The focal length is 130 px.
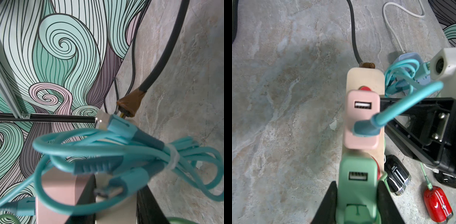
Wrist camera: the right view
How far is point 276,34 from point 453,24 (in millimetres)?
647

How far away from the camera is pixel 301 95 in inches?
10.09

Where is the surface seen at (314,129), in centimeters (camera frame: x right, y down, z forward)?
(-5.4, 3.1, 24.9)

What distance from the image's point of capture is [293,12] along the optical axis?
292mm

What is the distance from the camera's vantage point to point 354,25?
333 millimetres

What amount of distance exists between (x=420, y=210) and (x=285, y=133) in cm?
33.7

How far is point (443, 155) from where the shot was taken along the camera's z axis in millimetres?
106

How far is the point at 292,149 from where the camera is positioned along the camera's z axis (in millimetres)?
231

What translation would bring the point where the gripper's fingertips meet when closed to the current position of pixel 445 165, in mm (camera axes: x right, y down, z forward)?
(84, -6, 11)

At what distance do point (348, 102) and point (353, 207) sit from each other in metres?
0.062

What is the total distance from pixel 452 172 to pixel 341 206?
0.346ft

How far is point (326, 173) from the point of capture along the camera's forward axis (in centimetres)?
23.8

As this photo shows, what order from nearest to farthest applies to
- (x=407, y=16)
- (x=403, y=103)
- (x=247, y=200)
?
(x=403, y=103), (x=247, y=200), (x=407, y=16)

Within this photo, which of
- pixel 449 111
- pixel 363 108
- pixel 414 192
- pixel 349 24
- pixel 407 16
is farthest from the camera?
pixel 407 16

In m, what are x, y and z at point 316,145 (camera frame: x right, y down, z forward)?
(-0.050, 0.060, 0.243)

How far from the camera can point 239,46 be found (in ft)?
0.814

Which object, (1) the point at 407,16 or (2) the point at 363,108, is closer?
(2) the point at 363,108

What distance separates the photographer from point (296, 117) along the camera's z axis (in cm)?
24.5

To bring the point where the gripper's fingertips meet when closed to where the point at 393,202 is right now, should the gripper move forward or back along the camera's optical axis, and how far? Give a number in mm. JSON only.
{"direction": "back", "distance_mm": 26}

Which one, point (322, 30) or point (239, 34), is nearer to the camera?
point (239, 34)

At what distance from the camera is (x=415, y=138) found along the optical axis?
119 mm

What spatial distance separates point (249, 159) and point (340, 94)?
18.8cm

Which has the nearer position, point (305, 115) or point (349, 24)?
point (305, 115)

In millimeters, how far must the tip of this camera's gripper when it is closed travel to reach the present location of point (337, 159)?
159

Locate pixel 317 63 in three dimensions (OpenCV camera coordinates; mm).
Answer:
(-55, -97, 280)

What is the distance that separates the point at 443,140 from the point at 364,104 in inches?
3.40

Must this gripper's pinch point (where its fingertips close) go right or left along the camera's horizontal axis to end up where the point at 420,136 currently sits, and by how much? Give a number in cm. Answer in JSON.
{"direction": "right", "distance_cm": 7.4}
